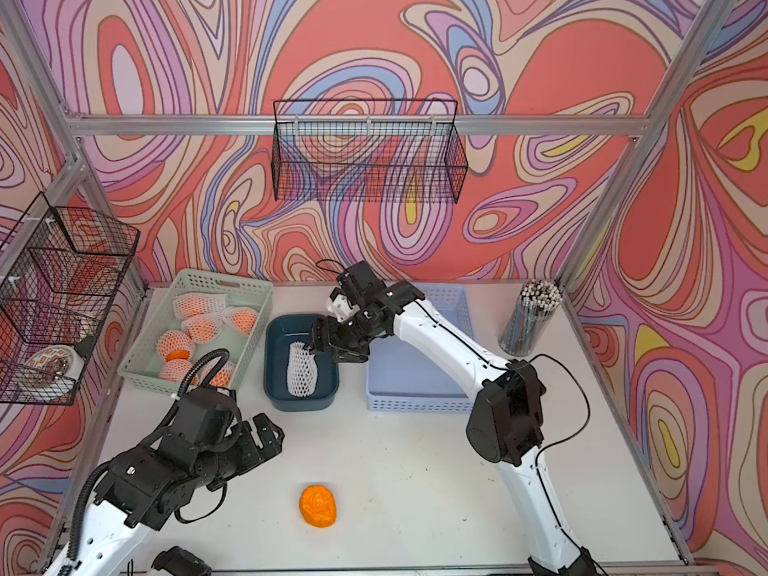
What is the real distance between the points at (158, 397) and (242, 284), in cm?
34.4
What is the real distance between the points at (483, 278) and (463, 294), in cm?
19.2
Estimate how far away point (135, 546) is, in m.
0.462
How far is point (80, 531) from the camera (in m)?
0.444
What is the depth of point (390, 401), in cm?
93.3
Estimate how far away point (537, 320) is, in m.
0.980
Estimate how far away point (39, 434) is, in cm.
85.1
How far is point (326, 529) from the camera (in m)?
0.824
